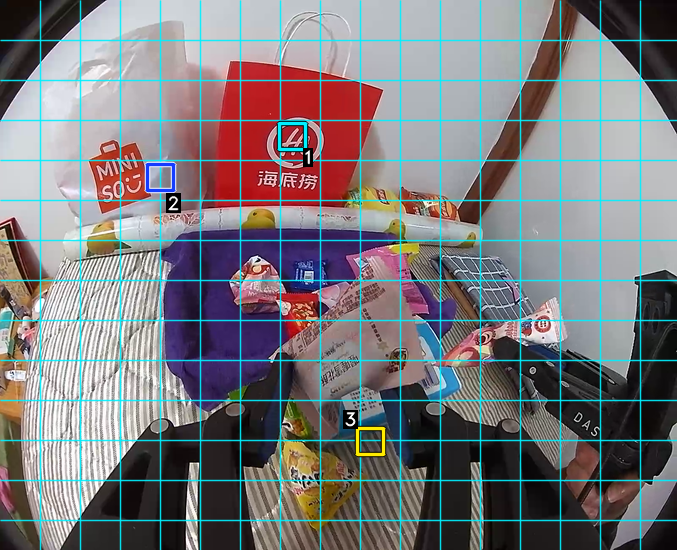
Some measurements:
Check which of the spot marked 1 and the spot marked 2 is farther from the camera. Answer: It's the spot marked 1.
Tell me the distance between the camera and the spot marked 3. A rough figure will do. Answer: 9 in, roughly.
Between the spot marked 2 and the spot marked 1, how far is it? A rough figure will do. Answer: roughly 8 in
